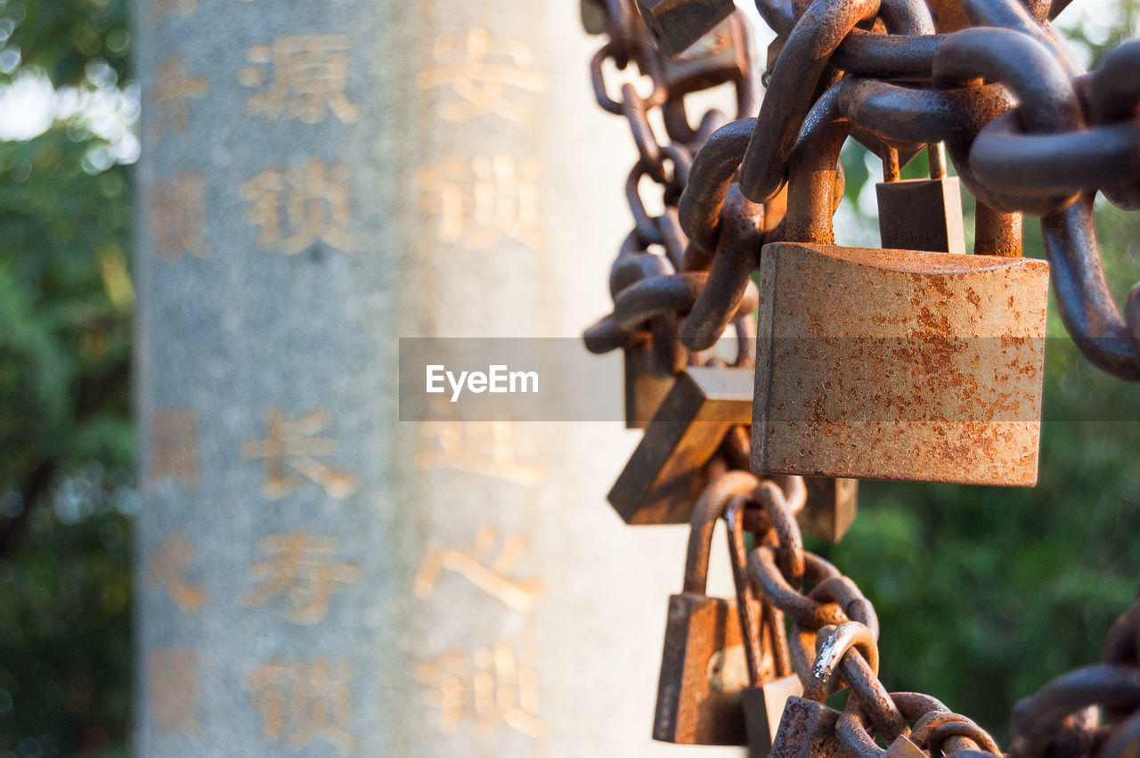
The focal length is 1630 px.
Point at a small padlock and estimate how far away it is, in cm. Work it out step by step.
Position in the image: (891, 353)
Endpoints: (761, 253), (1035, 465)
Size in the image = √((1035 − 761)² + (465 − 253)²) = 346 px
Actual size ≈ 6.4 cm
Depth = focal length × actual size / size in the image = 1630 × 6.4 / 346 = 30.2 cm
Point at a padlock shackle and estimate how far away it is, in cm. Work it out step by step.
Position in the image: (745, 588)
Endpoints: (733, 497), (756, 684)
Size in the image = √((756 − 733)² + (684 − 497)²) = 188 px
Actual size ≈ 4.0 cm
Depth = focal length × actual size / size in the image = 1630 × 4.0 / 188 = 34.7 cm
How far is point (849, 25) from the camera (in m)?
0.294
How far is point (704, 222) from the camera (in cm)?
33.0
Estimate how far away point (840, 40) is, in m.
0.295
